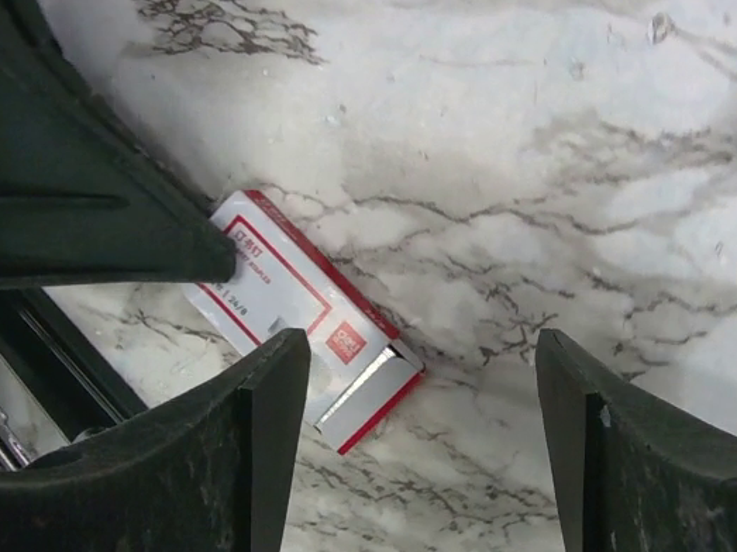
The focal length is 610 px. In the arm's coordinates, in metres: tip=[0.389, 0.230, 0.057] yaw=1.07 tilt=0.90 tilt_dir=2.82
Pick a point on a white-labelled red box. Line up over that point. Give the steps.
White-labelled red box: at (286, 290)
Going straight down, the gripper lands at: (459, 327)
Gap right in the picture ~ -0.053 m
Gap up in the picture ~ 0.012 m
Picture right, in the arm's axes = (cos(yaw), sin(yaw)) = (cos(1.07), sin(1.07)) = (0.480, 0.877)
Picture up, in the arm's axes = (-sin(yaw), cos(yaw)) = (-0.877, 0.480)
Move = gap right * picture right + gap up * picture up = -0.053 * (0.480, 0.877) + 0.012 * (-0.877, 0.480) = (-0.036, -0.041) m
New position = tip + move = (0.389, 0.230) + (-0.036, -0.041) = (0.353, 0.189) m
Length of the move = sqrt((-0.036)**2 + (-0.041)**2) = 0.055 m
Lined up already (within 0.02 m)? 0.055 >= 0.02, so no
